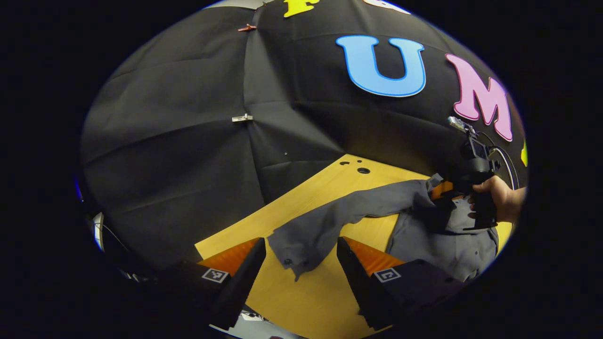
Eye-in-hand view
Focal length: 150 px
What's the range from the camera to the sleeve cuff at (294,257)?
0.240 m
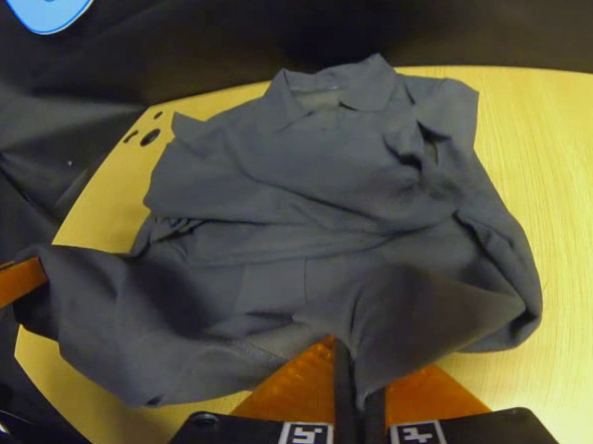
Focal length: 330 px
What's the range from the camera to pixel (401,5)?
0.296 m
